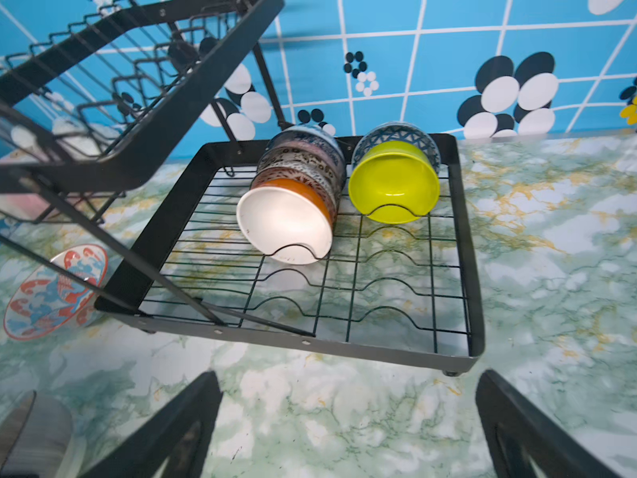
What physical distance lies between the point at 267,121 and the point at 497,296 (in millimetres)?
470

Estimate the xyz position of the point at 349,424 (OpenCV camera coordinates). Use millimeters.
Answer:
(32, 168, 261)

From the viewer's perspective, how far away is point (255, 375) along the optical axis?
30.6 cm

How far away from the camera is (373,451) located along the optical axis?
0.804ft

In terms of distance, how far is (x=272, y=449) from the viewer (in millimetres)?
263

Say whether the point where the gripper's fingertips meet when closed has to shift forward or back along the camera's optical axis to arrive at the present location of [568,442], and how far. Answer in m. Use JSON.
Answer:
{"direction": "back", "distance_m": 0.038}

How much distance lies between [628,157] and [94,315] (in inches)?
32.19

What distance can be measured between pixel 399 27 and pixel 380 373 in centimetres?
43.0

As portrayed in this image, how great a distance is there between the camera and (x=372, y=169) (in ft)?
1.153

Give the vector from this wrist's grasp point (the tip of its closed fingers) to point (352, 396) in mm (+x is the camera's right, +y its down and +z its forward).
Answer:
(28, 101, 177)

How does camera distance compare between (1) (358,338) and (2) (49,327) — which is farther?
(2) (49,327)

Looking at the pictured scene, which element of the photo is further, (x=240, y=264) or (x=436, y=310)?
(x=240, y=264)

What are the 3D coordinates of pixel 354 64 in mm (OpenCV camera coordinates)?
(60, -261, 419)

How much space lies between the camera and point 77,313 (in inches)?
15.72

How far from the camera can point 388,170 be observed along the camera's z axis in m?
0.355

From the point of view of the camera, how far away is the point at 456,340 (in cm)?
27.9

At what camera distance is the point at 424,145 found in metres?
0.312

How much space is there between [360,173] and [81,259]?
1.336 feet

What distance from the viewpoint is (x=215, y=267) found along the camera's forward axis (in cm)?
40.3

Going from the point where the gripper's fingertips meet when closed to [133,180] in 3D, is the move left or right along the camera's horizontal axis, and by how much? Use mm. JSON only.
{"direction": "left", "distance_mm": 98}

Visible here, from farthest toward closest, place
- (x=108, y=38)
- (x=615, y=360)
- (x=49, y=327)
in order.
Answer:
1. (x=49, y=327)
2. (x=108, y=38)
3. (x=615, y=360)

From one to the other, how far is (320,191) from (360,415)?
0.222 meters

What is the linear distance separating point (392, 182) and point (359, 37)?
0.213m

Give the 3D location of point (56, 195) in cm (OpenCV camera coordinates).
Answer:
(-13.3, -2.1, 14.8)

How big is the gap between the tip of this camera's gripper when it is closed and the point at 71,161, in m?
0.154

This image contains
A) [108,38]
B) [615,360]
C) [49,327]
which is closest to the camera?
[615,360]

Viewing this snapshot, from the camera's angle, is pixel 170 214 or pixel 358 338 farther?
pixel 170 214
